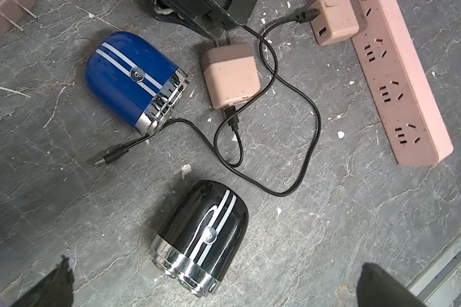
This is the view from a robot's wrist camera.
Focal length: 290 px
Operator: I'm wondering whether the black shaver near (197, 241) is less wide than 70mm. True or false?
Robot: True
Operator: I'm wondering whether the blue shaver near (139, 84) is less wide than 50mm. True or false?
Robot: False
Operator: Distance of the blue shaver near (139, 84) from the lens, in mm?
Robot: About 207mm
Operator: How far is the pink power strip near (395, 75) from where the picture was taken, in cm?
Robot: About 28.2cm
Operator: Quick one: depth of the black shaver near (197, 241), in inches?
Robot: About 7.8in
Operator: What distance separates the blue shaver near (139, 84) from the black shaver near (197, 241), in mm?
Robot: About 110mm
